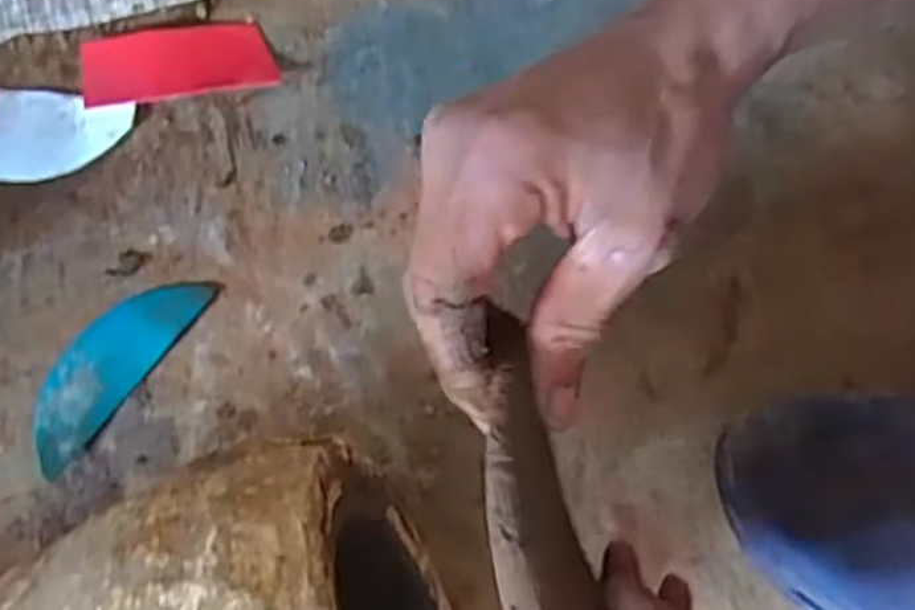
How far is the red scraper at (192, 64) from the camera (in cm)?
55.1
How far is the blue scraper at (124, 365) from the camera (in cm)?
50.9
